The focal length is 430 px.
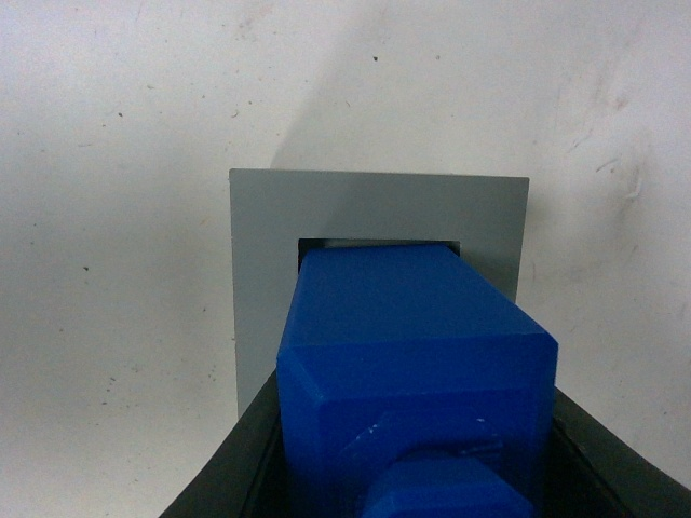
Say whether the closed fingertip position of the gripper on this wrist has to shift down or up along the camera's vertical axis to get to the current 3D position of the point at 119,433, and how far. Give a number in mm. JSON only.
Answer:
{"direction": "down", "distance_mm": 65}

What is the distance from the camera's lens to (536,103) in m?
0.204

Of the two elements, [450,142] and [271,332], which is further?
[450,142]

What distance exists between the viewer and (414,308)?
0.272ft

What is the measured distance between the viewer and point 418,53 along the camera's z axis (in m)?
0.196

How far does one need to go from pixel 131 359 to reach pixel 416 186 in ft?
0.553

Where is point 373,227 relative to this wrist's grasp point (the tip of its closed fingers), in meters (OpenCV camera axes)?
(0.000, -0.034, 0.033)

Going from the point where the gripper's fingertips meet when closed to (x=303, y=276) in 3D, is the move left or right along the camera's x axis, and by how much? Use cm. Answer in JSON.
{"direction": "left", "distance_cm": 1.8}

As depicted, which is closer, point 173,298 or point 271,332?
point 271,332

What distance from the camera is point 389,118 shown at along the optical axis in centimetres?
20.1

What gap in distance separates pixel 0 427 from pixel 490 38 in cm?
30.6

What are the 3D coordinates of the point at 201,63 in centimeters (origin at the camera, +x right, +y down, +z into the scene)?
(-6.4, -8.9, 19.0)

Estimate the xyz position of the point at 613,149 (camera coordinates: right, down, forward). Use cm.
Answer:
(13.3, -5.7, 21.2)

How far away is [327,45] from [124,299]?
153 millimetres

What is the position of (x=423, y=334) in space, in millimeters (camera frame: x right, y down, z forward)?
(13, 12, 71)

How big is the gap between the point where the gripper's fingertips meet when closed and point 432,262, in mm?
30

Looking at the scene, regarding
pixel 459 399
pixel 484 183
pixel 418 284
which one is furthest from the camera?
pixel 484 183

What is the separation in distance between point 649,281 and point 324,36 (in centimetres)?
20.9

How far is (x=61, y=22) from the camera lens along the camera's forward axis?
181 mm

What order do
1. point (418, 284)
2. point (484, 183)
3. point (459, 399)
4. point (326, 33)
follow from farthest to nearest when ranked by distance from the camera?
point (326, 33) → point (484, 183) → point (418, 284) → point (459, 399)

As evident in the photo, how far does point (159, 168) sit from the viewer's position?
0.645 ft

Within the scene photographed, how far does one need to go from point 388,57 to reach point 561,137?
9.3 centimetres

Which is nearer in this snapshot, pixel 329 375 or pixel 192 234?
pixel 329 375

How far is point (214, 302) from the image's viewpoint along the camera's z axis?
210 millimetres

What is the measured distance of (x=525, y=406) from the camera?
0.224ft

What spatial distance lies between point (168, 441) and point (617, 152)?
0.897 feet

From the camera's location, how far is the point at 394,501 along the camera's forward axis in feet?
0.185
